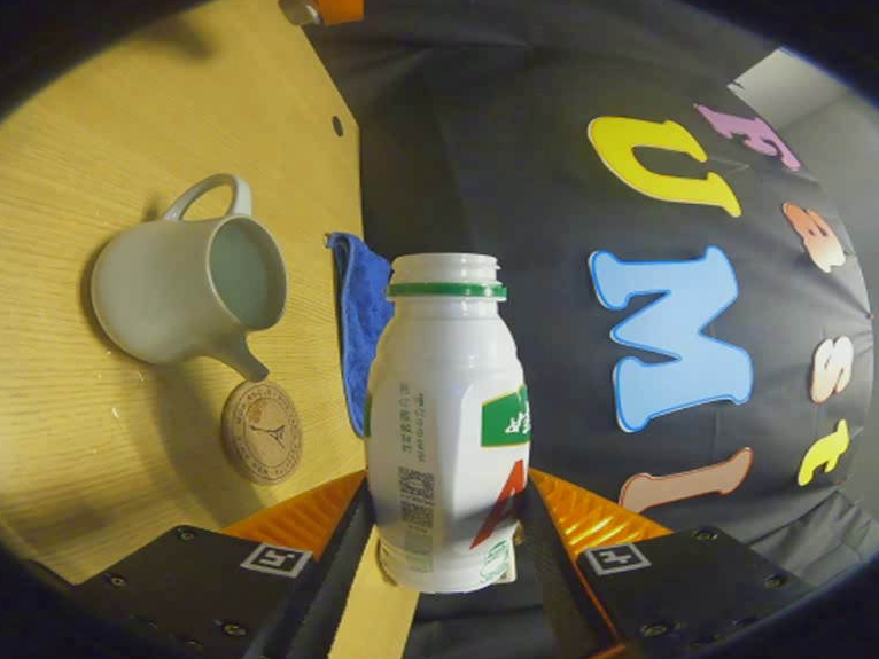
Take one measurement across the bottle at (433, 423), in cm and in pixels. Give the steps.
Physical size ≈ 5.2 cm
Edges: (365, 423), (530, 423)
Apparent size = 530 - 365 = 165 px
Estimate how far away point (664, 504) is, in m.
0.52
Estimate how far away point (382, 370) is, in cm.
11.4
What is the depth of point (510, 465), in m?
0.12
